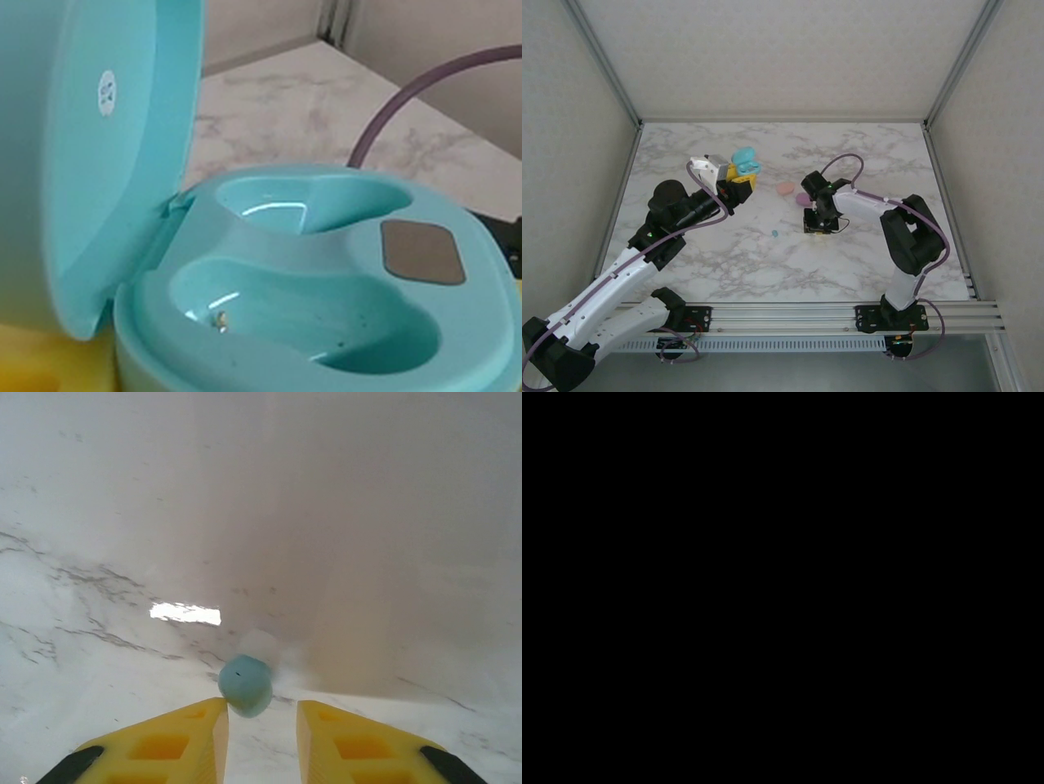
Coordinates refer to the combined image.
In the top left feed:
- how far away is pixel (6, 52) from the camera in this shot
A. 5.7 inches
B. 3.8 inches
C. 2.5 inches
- C
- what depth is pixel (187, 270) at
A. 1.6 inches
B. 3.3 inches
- B
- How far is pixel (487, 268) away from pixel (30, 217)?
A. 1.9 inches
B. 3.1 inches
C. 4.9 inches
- A
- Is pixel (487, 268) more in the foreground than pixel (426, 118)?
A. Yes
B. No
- A
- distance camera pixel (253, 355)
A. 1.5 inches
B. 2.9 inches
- B
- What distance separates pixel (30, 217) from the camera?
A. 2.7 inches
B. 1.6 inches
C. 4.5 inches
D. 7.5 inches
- A
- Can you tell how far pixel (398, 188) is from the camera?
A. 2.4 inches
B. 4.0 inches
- B
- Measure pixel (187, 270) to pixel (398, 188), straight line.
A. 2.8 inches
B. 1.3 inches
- B
